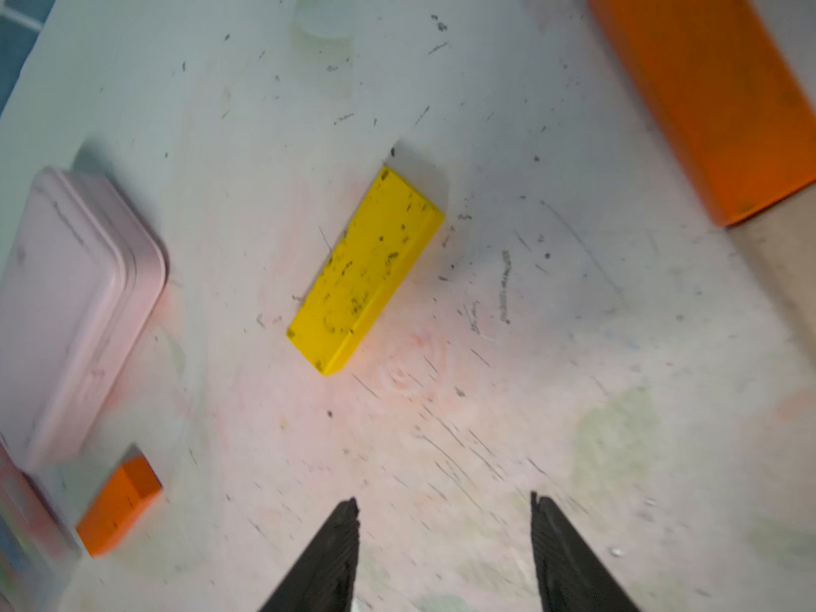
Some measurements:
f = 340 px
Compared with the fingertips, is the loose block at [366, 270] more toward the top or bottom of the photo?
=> top
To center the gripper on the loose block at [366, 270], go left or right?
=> left
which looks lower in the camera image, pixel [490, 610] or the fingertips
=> pixel [490, 610]
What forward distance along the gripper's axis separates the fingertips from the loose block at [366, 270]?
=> 8.2 cm
